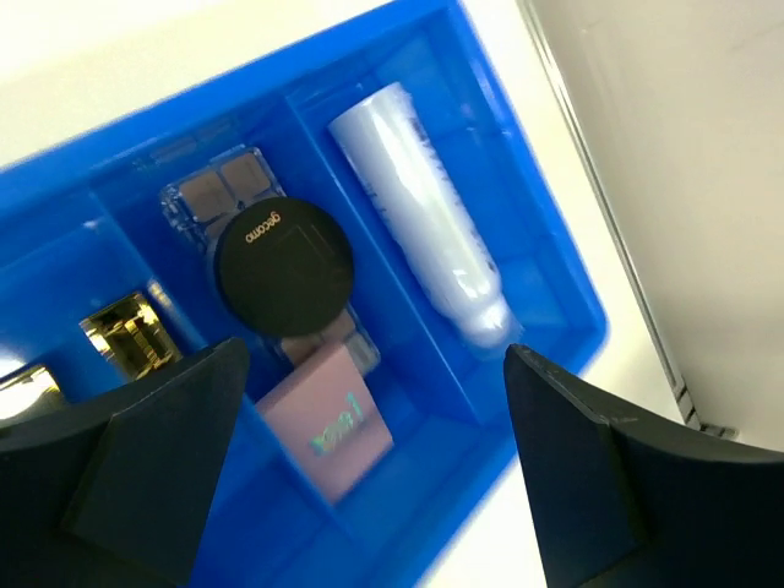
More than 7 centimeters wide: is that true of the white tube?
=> no
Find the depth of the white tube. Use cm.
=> 25.4
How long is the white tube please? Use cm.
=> 15.2
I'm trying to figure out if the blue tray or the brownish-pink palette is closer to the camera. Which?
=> brownish-pink palette
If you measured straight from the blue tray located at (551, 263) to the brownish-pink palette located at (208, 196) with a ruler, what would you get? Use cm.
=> 17.6
